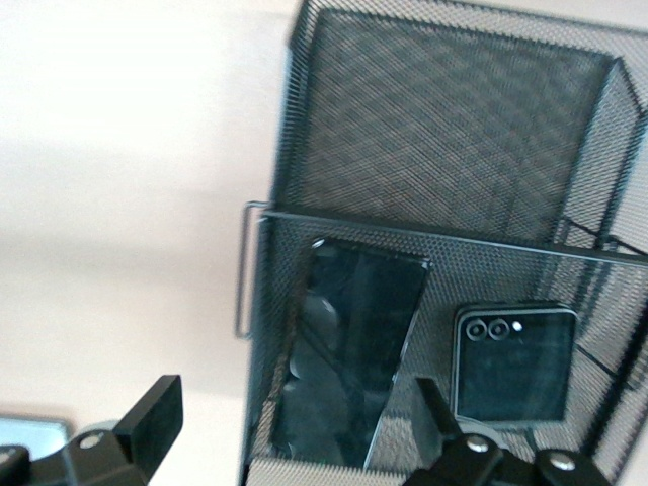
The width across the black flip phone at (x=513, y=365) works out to 7.3 centimetres.
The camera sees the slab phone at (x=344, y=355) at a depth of 25.3 centimetres.
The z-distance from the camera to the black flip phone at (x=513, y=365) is 24.4 centimetres.
